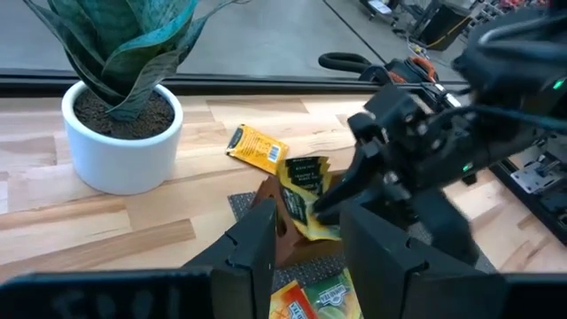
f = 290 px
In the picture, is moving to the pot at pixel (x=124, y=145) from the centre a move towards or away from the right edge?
away from
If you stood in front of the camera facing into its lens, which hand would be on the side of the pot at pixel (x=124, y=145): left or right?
right
